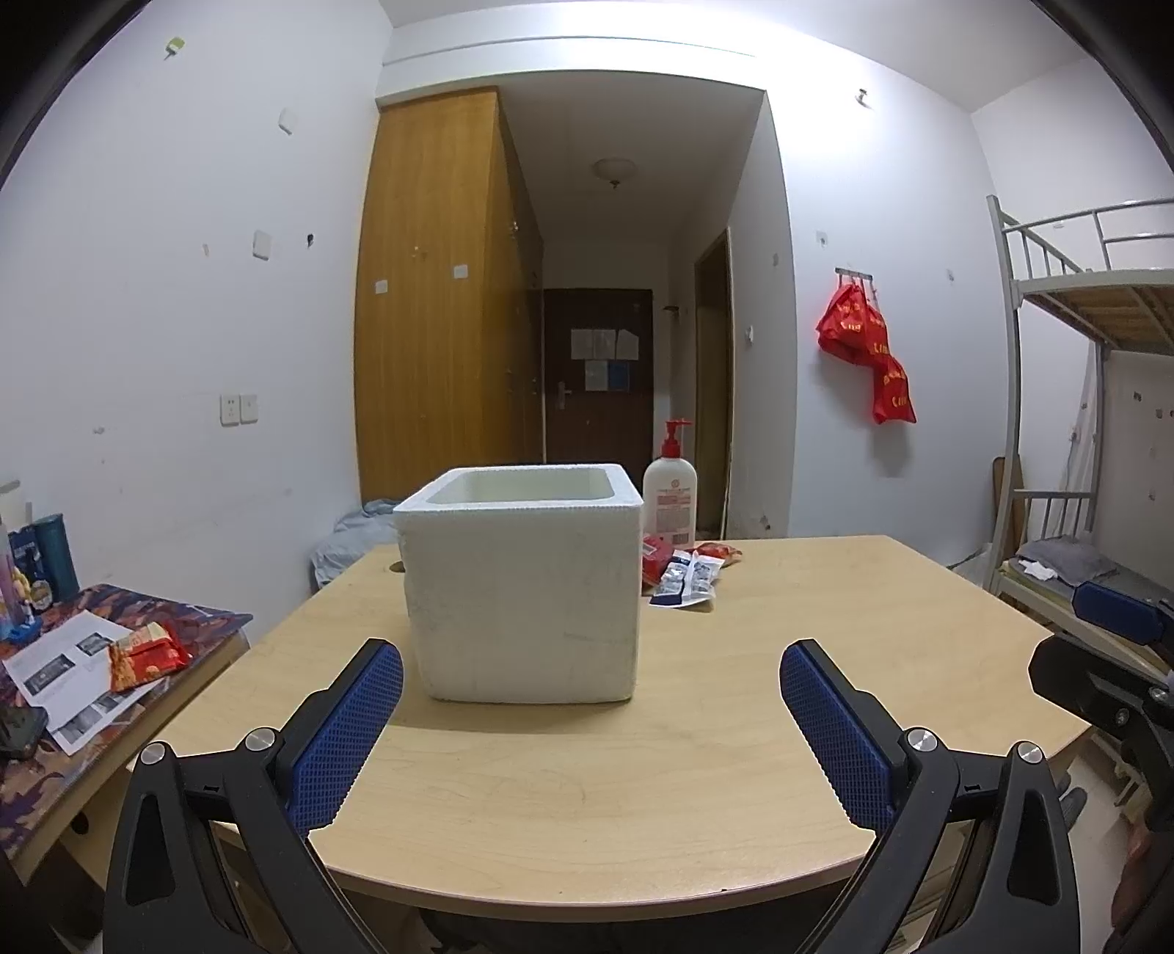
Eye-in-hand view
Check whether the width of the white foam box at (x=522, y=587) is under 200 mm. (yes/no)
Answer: Yes.
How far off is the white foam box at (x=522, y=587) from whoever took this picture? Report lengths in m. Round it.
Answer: 0.31 m, roughly.
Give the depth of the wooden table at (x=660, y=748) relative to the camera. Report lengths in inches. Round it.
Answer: The depth is 11 in.
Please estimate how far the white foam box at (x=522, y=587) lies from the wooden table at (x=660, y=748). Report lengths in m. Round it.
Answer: It's about 0.15 m.
